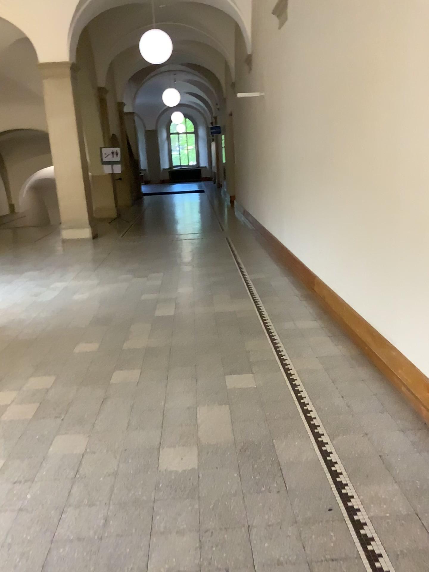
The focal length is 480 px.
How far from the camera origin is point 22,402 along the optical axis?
10.1 ft

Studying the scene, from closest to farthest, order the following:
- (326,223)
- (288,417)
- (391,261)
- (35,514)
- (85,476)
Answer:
1. (35,514)
2. (85,476)
3. (288,417)
4. (391,261)
5. (326,223)

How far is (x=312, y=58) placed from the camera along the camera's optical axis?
475 cm

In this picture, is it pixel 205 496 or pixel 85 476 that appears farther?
pixel 85 476

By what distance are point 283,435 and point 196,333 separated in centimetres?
171

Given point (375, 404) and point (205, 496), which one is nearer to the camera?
point (205, 496)

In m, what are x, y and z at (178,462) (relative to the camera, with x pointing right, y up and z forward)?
(-0.17, -0.91, 2.38)

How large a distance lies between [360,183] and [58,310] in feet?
10.3

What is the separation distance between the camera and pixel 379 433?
8.32 ft

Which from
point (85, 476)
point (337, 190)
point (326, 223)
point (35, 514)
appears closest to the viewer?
point (35, 514)

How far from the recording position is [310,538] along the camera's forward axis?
6.18ft

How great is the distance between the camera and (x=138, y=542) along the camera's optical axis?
1.90 m

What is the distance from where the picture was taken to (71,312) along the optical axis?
15.7 feet

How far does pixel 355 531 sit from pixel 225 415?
1041 mm

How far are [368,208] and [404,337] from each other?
995 mm

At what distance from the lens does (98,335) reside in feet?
13.7

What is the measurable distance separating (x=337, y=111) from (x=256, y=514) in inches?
129

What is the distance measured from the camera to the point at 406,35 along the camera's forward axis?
2.70m

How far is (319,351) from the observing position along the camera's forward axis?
3.65 metres

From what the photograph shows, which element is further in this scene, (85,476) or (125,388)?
(125,388)

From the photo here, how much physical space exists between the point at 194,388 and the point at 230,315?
1.48 m

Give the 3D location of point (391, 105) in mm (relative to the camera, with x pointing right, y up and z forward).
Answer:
(1106, 1089, 2979)

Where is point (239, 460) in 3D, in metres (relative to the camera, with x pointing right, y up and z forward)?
(0.13, -0.90, 2.38)
